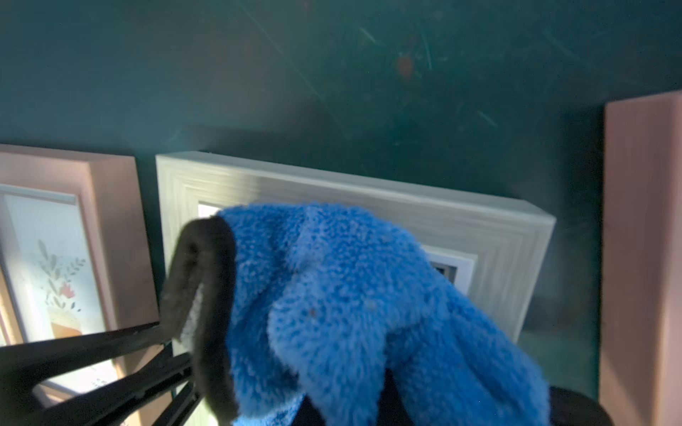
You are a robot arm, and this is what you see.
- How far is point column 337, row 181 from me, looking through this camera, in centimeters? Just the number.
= 9.2
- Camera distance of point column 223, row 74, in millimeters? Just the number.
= 110
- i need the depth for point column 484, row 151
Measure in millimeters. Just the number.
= 93
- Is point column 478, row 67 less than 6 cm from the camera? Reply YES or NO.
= NO
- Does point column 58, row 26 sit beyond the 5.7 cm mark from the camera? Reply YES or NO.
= YES
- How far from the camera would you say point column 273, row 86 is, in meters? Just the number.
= 0.106
